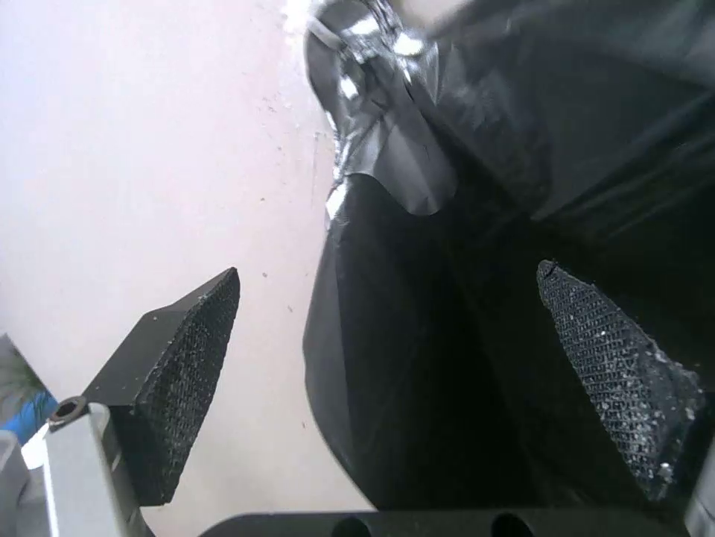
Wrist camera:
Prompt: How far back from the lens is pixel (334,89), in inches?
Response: 8.5in

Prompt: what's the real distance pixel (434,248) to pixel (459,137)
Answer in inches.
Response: 1.9in

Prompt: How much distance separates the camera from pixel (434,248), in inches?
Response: 7.8in

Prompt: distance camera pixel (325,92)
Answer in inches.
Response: 8.6in

